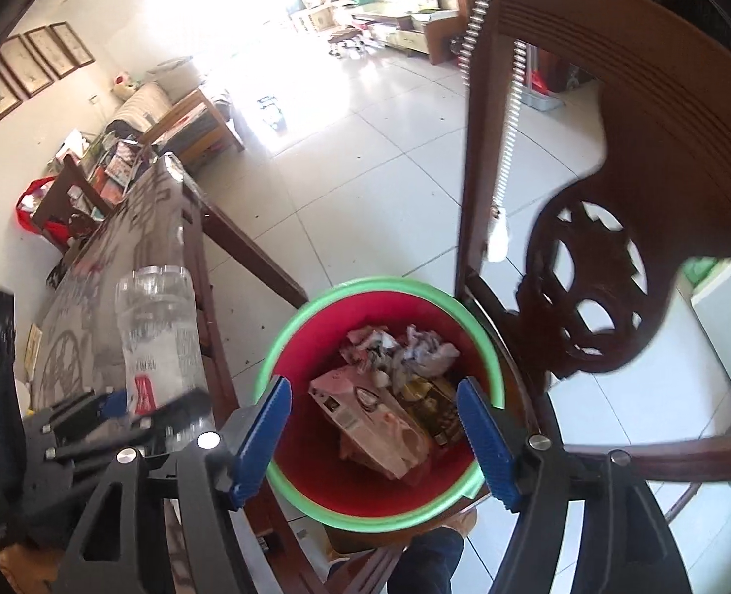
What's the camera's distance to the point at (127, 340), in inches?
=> 5.3 inches
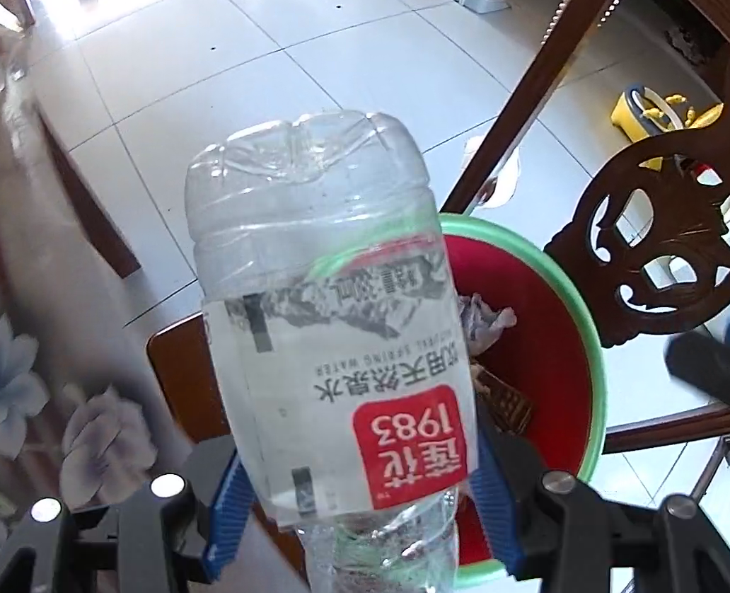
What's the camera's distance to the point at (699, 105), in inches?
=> 68.1 inches
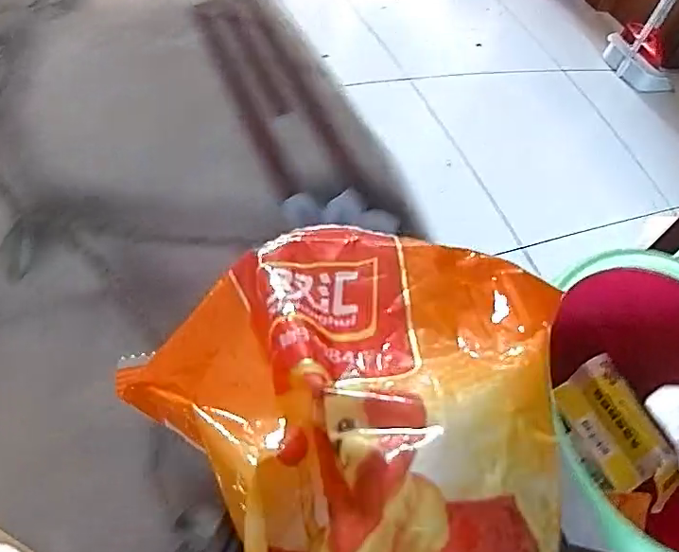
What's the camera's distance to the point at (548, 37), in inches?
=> 73.3 inches
